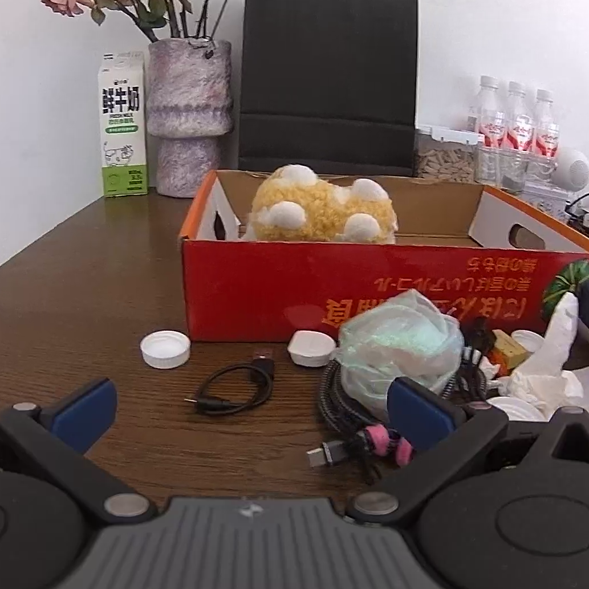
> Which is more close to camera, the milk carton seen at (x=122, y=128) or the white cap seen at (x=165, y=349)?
The white cap
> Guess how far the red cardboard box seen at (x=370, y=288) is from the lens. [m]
0.255m
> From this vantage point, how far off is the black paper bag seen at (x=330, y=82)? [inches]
21.5in
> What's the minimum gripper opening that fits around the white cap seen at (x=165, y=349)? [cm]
3.0cm
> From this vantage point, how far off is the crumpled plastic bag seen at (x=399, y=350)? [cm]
18.1cm
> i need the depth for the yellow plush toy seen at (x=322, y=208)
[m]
0.278m
